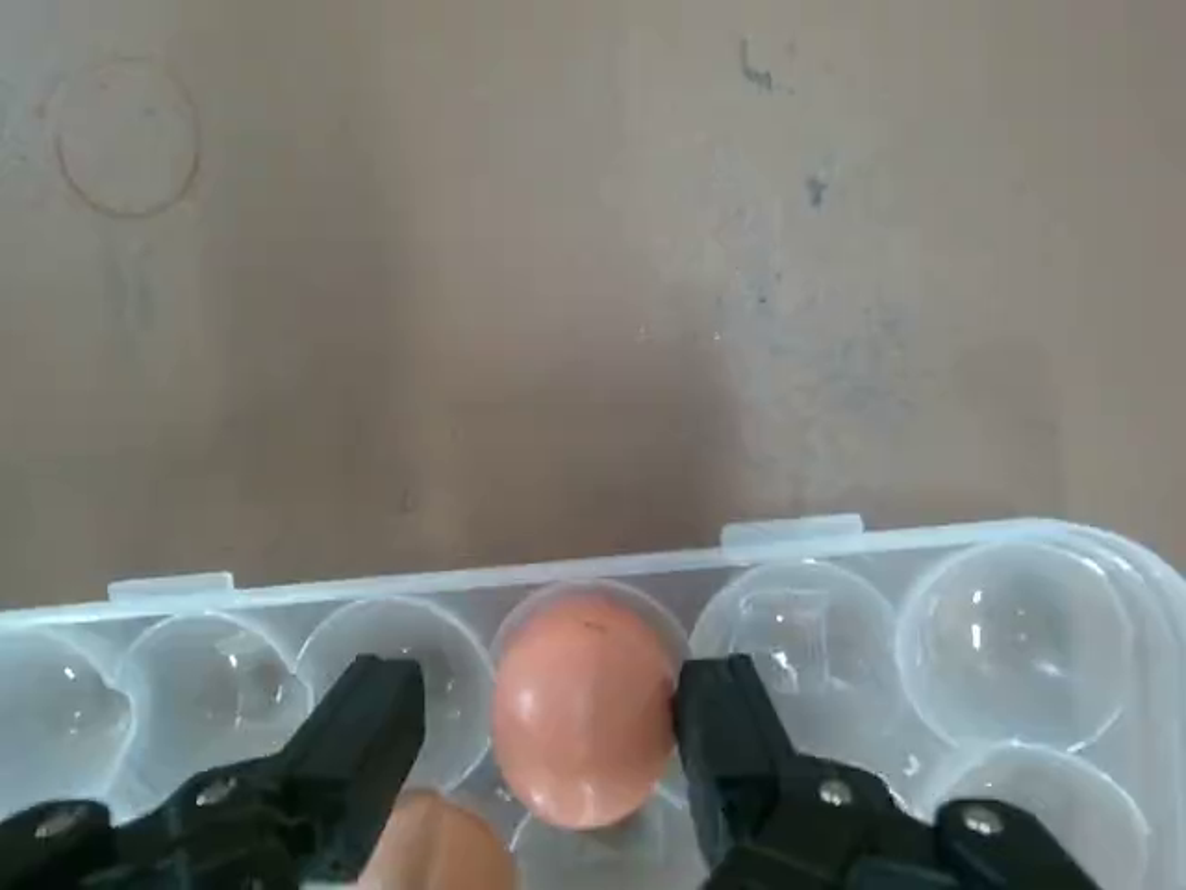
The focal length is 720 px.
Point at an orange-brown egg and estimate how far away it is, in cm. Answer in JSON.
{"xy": [584, 701], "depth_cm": 14.5}
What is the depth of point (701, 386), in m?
0.188
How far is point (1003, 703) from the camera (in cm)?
16.9
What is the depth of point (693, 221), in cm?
18.6
